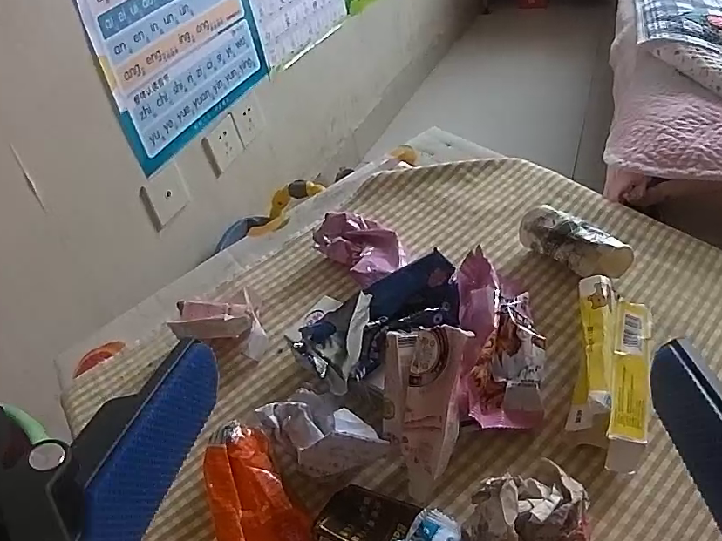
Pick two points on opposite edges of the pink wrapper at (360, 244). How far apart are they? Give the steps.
Physical span ~ 5.1 cm
Edge pixels: (343, 265), (378, 223)
Apparent span = sqrt((378 - 343)**2 + (265 - 223)**2) = 55 px
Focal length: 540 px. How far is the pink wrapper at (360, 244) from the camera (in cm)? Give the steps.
Distance from the camera = focal length * physical span / apparent span = 540 * 5.1 / 55 = 50.1 cm
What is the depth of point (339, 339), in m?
0.354
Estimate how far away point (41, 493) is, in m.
0.052
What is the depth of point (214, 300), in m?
0.479
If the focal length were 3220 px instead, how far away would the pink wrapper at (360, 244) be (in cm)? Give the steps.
Distance from the camera = focal length * physical span / apparent span = 3220 * 5.1 / 55 = 298.6 cm
